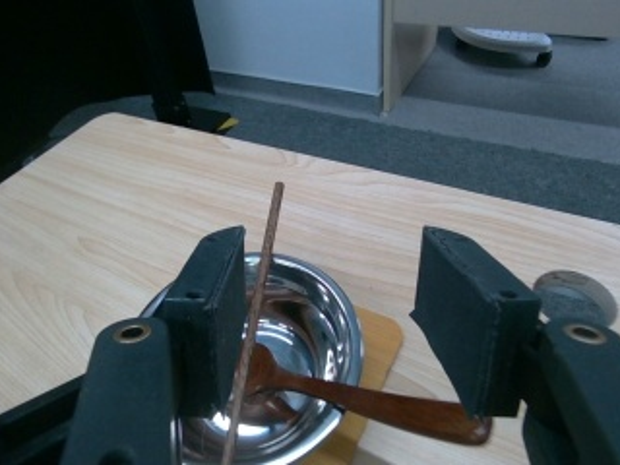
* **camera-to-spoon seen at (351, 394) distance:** 7.7 in
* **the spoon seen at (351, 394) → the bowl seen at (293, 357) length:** 2.9 in
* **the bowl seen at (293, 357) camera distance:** 10.4 in
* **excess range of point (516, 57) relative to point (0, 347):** 55.6 in
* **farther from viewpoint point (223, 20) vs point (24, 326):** Point (223, 20)
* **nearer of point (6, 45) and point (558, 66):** Point (6, 45)
